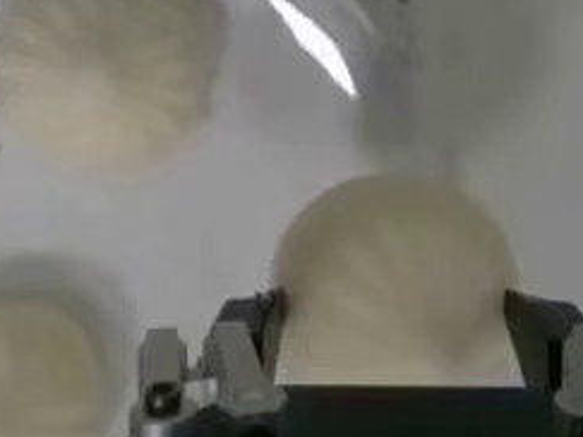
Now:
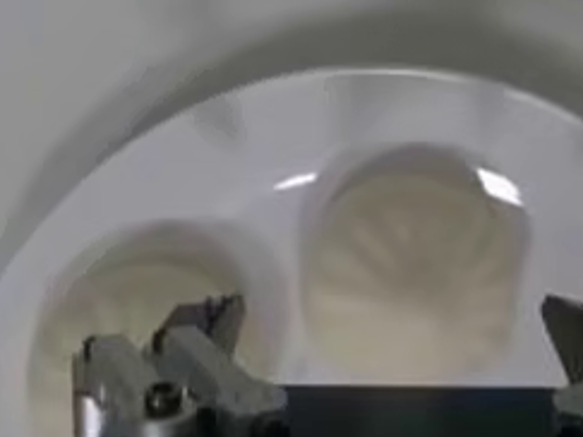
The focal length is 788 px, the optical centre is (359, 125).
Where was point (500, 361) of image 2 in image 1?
[187, 144]
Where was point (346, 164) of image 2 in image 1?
out of view
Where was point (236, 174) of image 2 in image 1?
out of view
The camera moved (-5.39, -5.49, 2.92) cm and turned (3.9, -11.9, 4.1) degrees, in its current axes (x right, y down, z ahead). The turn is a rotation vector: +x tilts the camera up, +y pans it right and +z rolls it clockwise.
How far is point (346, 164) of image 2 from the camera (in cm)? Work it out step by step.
Same point in image 1: out of view, so can't triangulate
Depth: about 29.7 cm
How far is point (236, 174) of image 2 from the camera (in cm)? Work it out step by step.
Same point in image 1: out of view, so can't triangulate
Depth: about 29.1 cm
